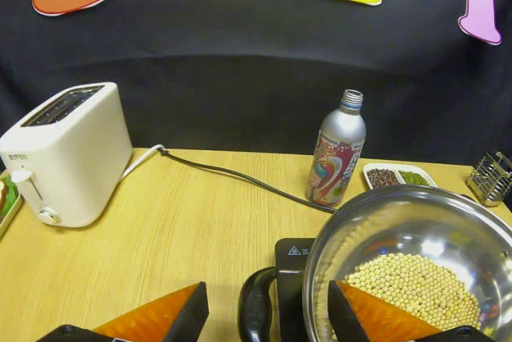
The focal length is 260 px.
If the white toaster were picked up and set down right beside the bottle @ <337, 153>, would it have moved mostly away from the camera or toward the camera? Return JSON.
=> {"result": "away from the camera"}
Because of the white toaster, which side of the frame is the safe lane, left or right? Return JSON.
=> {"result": "right"}
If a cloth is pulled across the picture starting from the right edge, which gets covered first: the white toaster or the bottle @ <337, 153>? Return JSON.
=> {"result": "the bottle"}
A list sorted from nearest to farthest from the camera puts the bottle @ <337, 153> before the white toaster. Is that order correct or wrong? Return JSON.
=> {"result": "wrong"}
